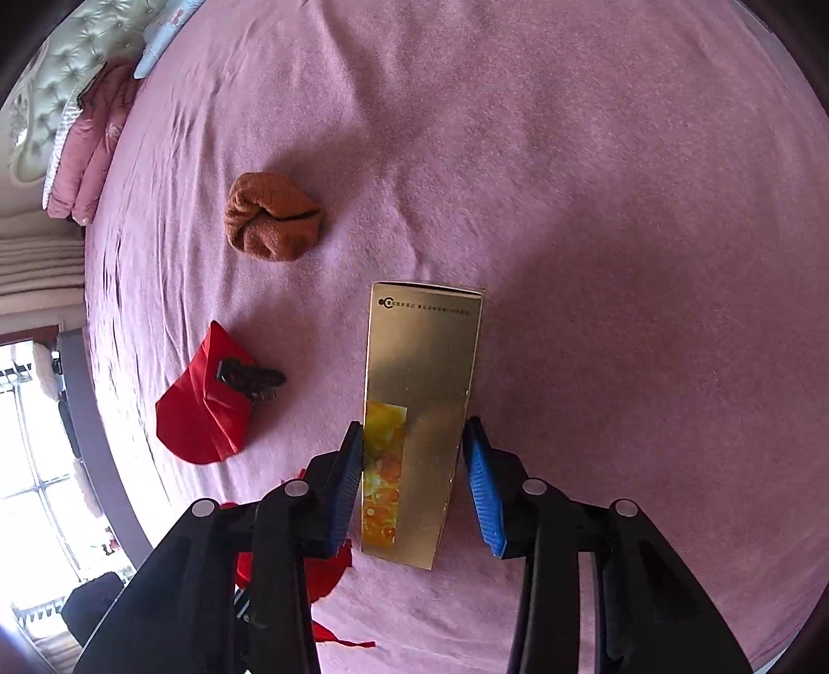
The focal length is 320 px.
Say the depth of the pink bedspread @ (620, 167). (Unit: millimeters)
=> 98
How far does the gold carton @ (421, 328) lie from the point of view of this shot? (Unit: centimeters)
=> 9.6
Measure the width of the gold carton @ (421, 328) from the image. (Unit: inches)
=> 1.3
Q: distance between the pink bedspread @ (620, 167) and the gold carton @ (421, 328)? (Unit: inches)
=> 4.4
